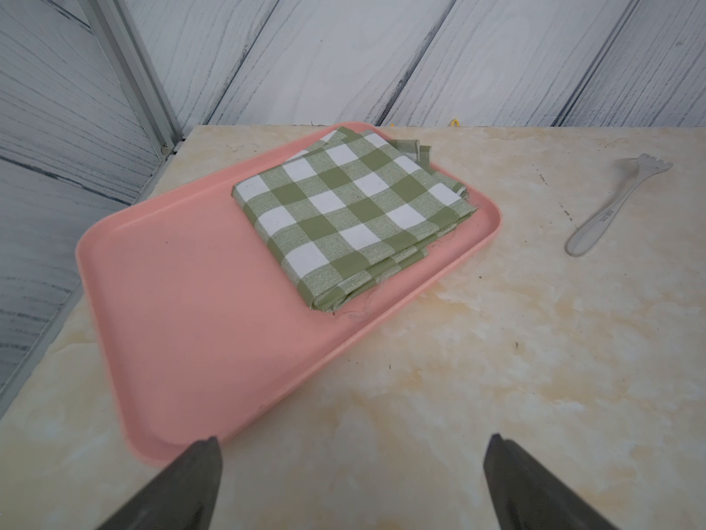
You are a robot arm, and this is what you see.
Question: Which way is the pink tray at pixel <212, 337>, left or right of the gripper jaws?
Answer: left

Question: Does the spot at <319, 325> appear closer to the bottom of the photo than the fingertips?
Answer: nope

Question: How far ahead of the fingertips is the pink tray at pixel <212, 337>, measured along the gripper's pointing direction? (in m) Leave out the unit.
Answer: 0.100

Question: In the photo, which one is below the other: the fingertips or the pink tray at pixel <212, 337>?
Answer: the fingertips

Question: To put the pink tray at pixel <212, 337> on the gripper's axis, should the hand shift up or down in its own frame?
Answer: down

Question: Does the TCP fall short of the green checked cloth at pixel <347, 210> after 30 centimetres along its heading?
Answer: nope

